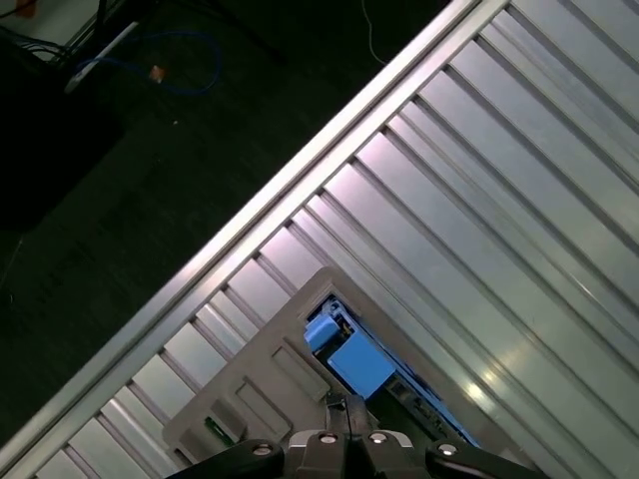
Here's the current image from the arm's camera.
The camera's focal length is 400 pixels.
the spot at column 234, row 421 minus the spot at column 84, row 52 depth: -74.4 cm
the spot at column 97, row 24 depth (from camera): 101.5 cm
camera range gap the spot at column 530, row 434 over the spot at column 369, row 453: 23.1 cm
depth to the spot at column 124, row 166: 115.6 cm
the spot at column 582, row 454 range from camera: 33.6 cm
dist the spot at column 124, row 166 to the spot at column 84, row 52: 31.5 cm
